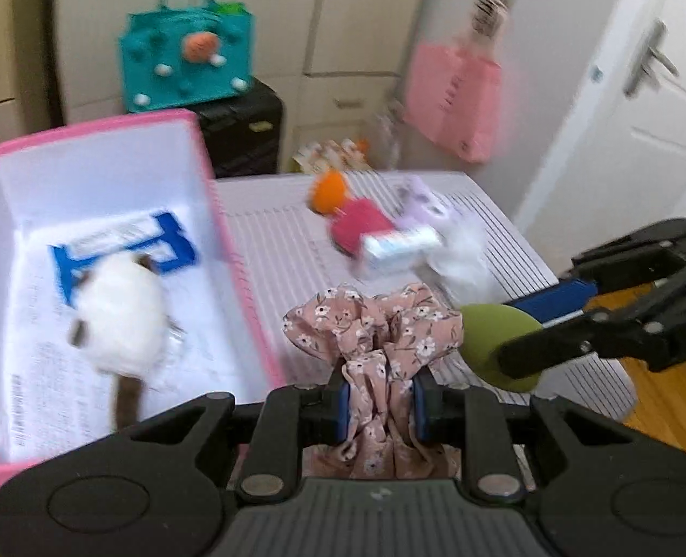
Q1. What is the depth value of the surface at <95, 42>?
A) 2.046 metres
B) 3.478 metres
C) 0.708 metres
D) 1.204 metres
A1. C

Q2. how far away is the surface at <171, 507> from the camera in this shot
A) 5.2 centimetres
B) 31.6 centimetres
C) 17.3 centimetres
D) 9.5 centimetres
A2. A

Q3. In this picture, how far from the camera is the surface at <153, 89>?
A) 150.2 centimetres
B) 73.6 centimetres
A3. B

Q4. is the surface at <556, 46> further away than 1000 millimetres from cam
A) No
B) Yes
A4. A

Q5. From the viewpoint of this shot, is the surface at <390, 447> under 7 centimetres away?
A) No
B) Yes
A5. A

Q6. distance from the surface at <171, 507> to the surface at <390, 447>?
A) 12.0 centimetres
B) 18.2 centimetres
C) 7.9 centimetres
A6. C

